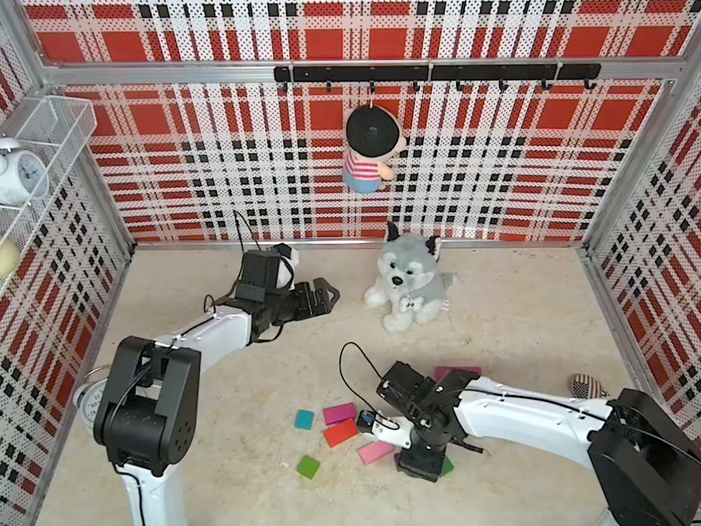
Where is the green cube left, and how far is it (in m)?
(310, 467), 0.884 m
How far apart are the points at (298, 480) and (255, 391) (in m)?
0.201
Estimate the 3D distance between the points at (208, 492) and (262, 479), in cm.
9.4
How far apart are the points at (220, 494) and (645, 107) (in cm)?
111.0
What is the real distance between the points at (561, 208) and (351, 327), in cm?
60.4
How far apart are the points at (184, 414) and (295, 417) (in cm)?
42.9
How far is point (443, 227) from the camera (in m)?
1.284
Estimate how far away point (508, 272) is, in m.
1.186
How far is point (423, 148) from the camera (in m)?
1.092
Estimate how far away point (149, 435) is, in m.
0.523
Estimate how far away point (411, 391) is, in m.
0.707
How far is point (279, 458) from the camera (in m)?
0.895
